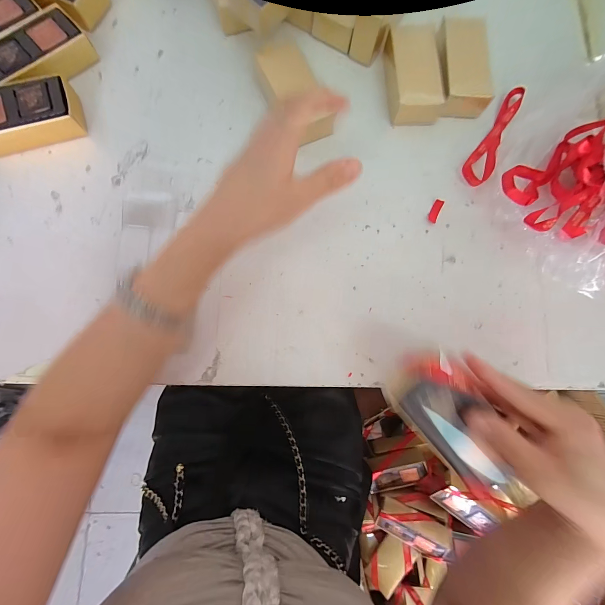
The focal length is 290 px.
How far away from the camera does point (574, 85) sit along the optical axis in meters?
0.354

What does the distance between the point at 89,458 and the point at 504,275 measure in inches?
17.50

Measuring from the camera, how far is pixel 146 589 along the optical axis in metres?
0.204

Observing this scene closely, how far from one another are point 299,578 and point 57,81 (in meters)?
0.546

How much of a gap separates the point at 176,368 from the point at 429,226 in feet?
1.090

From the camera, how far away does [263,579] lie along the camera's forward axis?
217 mm

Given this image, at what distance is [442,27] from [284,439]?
598 millimetres

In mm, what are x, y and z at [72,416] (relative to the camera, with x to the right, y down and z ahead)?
(-167, 83, 208)

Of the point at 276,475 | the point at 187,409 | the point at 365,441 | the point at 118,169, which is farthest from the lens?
the point at 365,441

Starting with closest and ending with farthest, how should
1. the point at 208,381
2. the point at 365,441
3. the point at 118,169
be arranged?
1. the point at 208,381
2. the point at 118,169
3. the point at 365,441

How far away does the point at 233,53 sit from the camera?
371 millimetres

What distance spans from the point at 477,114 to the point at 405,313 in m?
0.273

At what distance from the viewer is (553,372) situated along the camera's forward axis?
0.324 m

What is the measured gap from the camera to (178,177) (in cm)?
34.1

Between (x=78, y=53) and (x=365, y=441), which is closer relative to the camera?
(x=78, y=53)

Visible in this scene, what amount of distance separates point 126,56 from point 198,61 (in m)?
0.089

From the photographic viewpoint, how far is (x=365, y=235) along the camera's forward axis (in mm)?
340

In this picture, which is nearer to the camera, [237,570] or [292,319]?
[237,570]

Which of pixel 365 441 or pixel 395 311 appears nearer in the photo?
pixel 395 311

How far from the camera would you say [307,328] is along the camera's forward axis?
31.8 cm

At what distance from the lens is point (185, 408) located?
0.478 meters

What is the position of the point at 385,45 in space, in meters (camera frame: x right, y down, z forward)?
(0.108, -0.335, 0.373)

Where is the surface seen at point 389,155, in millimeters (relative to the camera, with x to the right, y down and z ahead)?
(111, -188, 364)
